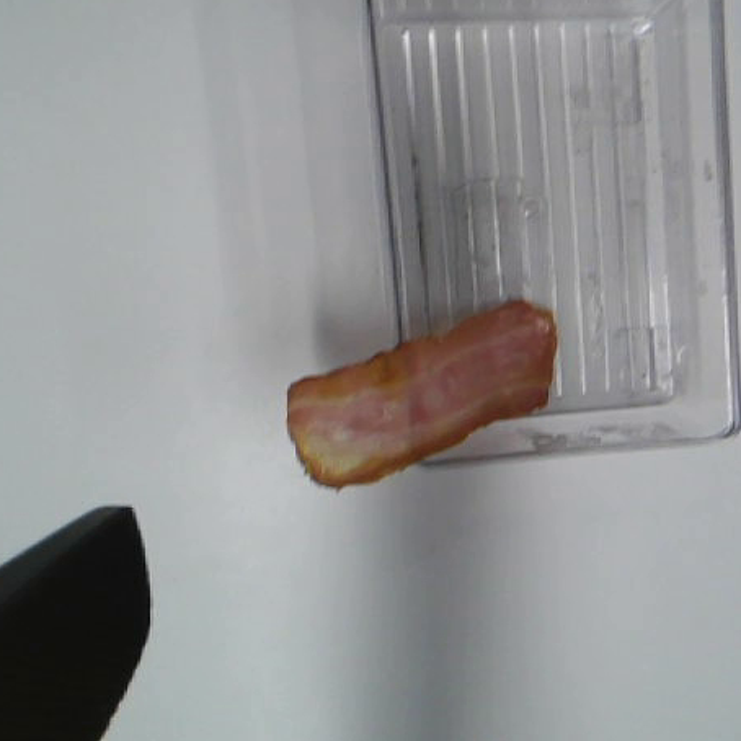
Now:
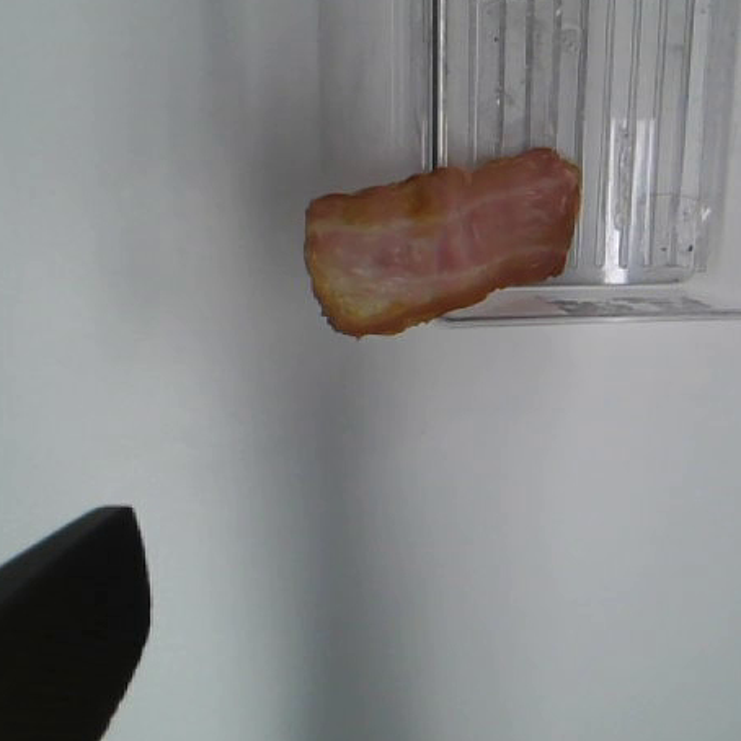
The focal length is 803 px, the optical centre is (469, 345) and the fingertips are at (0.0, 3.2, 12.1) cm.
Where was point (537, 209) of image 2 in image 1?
[514, 353]
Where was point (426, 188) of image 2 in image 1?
[392, 360]
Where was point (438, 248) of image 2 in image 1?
[409, 406]
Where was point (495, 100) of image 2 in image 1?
[470, 265]
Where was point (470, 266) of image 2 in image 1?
[447, 413]
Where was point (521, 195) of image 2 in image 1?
[496, 343]
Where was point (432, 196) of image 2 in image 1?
[399, 366]
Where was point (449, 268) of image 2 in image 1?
[423, 420]
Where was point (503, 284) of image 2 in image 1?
[487, 421]
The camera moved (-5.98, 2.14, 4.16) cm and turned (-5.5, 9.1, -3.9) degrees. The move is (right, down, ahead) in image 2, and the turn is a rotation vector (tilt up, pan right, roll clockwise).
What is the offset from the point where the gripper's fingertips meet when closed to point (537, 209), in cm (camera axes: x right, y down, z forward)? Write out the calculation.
Same point in image 1: (514, 353)
Lens distortion: small
Corrected for the turn = (514, 353) rotated by (5.5, -9.1, 3.9) degrees = (388, 274)
Shift in x = 388 − 537 = -149 px
Pixels from centre = 388 − 469 = -81 px
Depth = (focal length × move right − pixels from centre × move ahead) / shift = (803 × (-5.98) − (-81) × 4.16) / (-149) = (-4801.94 − (-336.96)) / (-149) = -4464.98 / (-149) = 30.0 cm
Right of the camera = (x − centre x) × depth / focal length = (537 − 469) × 30.0 / 803 = 2.5 cm
Down from the camera = (y − centre y) × depth / focal length = (209 − 345) × 30.0 / 803 = -5.1 cm
From the fingertips = (right, down, depth) − fingertips = (2.5, -5.1, 30.0) − (0.0, 3.2, 12.1) = (2.5, -8.3, 17.9) cm
Is that point where the fingertips would close? no
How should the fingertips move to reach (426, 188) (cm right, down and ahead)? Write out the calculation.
Same point in image 1: (392, 360)
Lens distortion: small
Corrected for the turn = (392, 360) rotated by (5.5, -9.1, 3.9) degrees = (262, 272)
Shift in x = 262 − 426 = -164 px
Pixels from centre = 262 − 469 = -207 px
Depth = (focal length × move right − pixels from centre × move ahead) / shift = (803 × (-5.98) − (-207) × 4.16) / (-164) = (-4801.94 − (-861.12)) / (-164) = -3940.82 / (-164) = 24.0 cm
Right of the camera = (x − centre x) × depth / focal length = (426 − 469) × 24.0 / 803 = -1.3 cm
Down from the camera = (y − centre y) × depth / focal length = (188 − 345) × 24.0 / 803 = -4.7 cm
From the fingertips = (right, down, depth) − fingertips = (-1.3, -4.7, 24.0) − (0.0, 3.2, 12.1) = (-1.3, -7.9, 11.9) cm
Is that point where the fingertips would close? no
